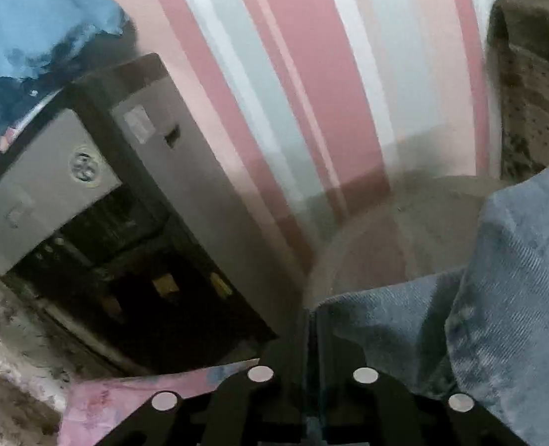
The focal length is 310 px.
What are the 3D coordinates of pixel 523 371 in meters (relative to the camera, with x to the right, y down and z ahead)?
(0.094, 0.057, 0.078)

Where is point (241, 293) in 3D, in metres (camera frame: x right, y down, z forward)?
(-0.055, 0.114, 0.490)

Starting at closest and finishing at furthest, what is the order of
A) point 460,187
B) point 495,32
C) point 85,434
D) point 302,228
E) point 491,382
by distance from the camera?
point 491,382 → point 85,434 → point 495,32 → point 460,187 → point 302,228

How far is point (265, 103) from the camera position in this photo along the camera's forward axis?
0.569 metres

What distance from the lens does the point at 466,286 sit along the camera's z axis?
0.106 m

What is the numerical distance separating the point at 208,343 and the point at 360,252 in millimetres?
354

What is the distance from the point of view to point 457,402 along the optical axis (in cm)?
5.4

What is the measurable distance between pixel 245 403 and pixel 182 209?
0.370 m

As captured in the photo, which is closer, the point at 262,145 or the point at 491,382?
the point at 491,382

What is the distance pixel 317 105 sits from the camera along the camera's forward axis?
57.4 cm

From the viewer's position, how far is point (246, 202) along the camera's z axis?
71.3cm

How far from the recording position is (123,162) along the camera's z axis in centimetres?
30.2

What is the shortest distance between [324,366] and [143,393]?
1.031 feet

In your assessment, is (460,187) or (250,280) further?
(460,187)

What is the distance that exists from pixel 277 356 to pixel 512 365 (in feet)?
0.300

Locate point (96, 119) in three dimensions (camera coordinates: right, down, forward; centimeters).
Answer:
(-18.9, -10.9, 27.2)

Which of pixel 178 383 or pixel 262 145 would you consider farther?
pixel 262 145

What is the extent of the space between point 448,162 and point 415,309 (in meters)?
0.656

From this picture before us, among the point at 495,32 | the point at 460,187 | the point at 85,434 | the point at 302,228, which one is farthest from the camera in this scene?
the point at 302,228

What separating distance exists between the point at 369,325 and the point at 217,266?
0.344 m

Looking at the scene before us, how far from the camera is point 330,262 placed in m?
0.613

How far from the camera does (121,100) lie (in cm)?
33.3

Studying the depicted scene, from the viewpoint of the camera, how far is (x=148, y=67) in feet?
1.464
